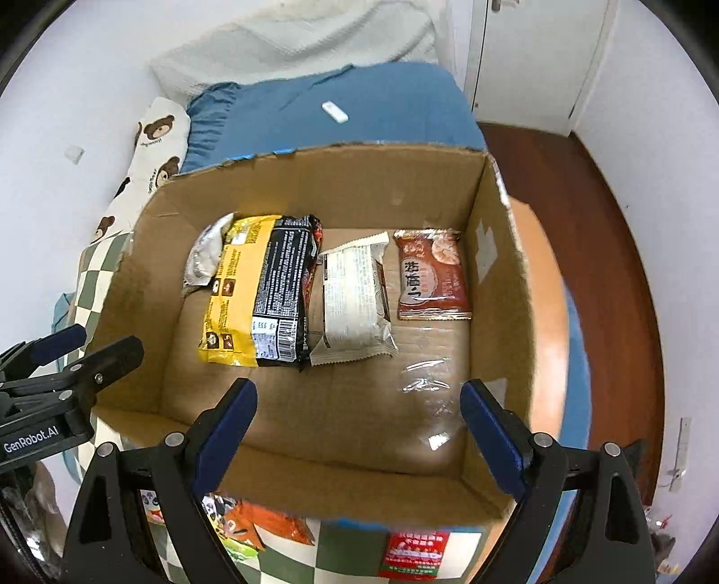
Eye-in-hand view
- farther-by point column 294, row 377 vs point column 534, row 436: 170 mm
- distance point column 294, row 377 to point column 534, row 436: 203 mm
- point column 235, row 119 observed depth: 893 mm
- point column 186, row 383 observed depth: 249 mm
